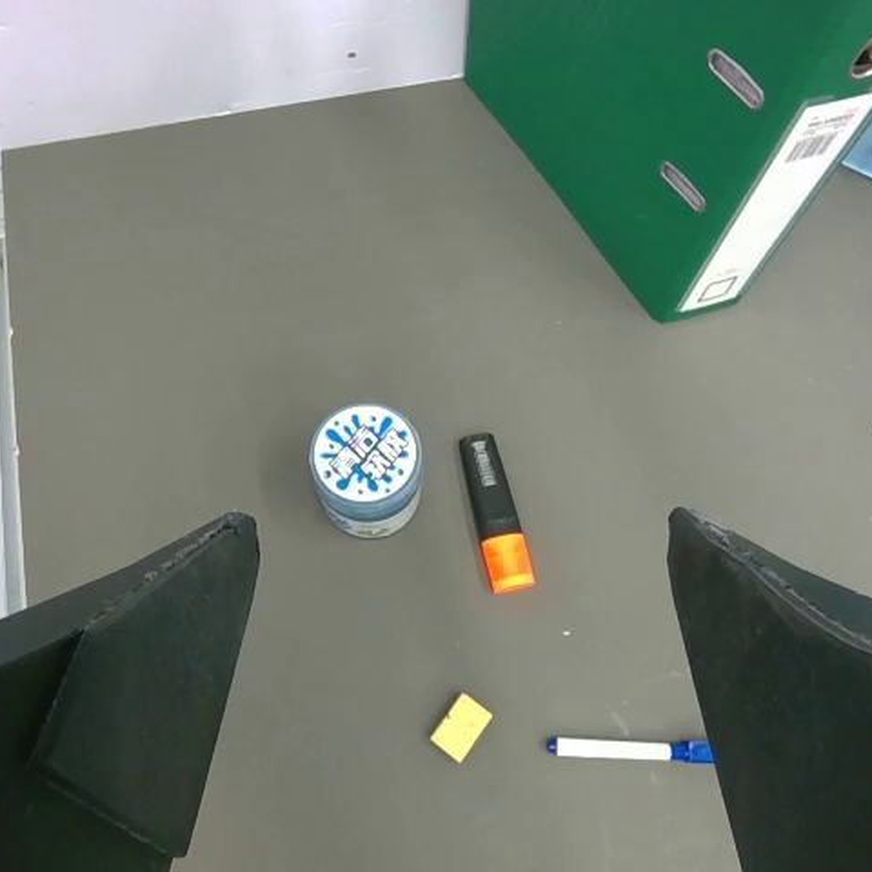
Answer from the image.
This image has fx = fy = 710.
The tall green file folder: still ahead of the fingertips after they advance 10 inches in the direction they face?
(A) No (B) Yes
B
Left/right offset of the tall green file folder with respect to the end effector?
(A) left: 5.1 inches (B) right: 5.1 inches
B
